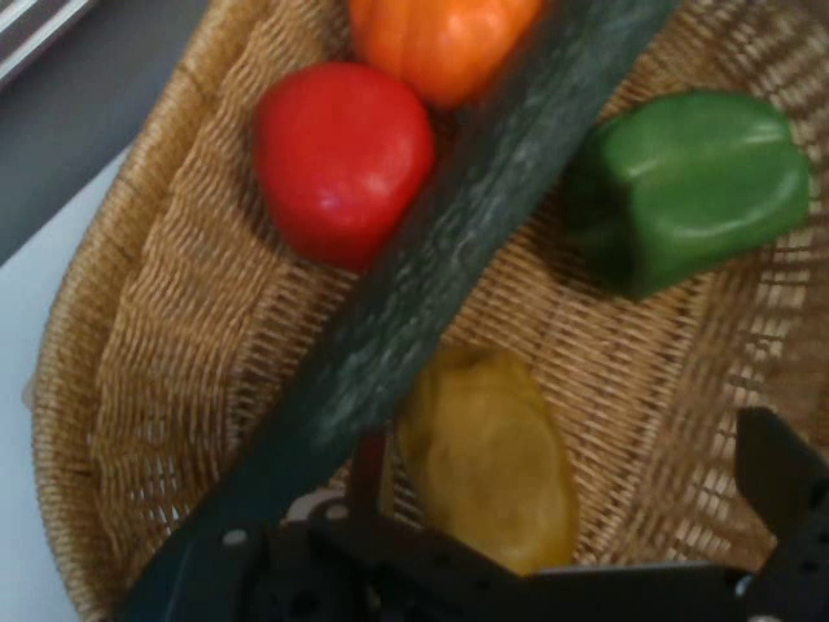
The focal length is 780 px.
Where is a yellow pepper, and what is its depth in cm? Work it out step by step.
Position in the image: (491, 454)
Opposite edges: (415, 490), (560, 435)
Apparent size = √((560 − 415)² + (490 − 435)²) = 155 px
True size ≈ 5.4 cm
Depth = focal length × true size / apparent size = 780 × 5.4 / 155 = 27.2 cm
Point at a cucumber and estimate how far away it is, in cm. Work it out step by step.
Position in the image: (479, 220)
Opposite edges: (359, 283), (437, 339)
Apparent size = √((437 − 359)² + (339 − 283)²) = 96 px
True size ≈ 3.3 cm
Depth = focal length × true size / apparent size = 780 × 3.3 / 96 = 26.8 cm
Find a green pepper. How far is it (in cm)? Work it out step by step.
Position in the image: (687, 182)
Opposite edges: (646, 103), (719, 265)
Apparent size = √((719 − 646)² + (265 − 103)²) = 178 px
True size ≈ 6.5 cm
Depth = focal length × true size / apparent size = 780 × 6.5 / 178 = 28.5 cm
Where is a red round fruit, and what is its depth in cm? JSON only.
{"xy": [343, 158], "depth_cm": 28.3}
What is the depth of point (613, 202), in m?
0.29
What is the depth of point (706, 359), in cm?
32.5
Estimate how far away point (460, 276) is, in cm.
26.7
